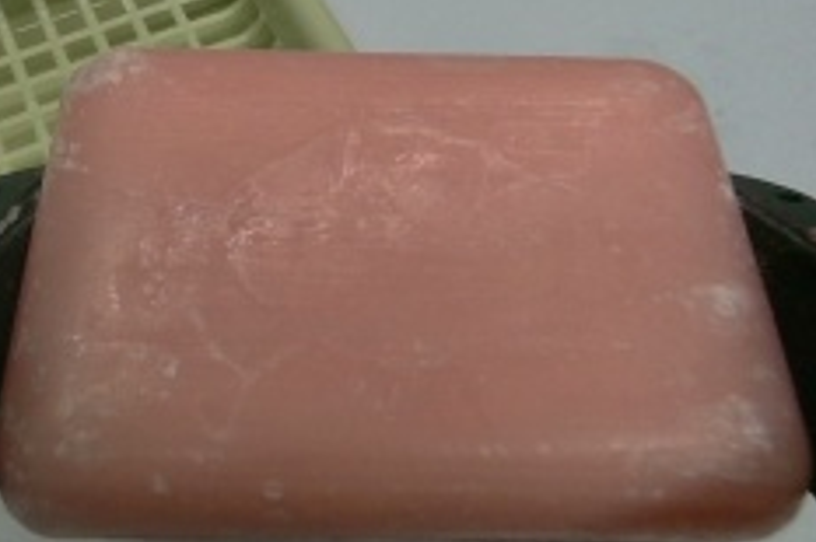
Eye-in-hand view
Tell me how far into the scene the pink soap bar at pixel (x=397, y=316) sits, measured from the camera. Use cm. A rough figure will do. approx. 6cm
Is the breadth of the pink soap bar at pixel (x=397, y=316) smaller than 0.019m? nope
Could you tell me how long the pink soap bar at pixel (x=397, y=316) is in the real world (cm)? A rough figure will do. approx. 7cm
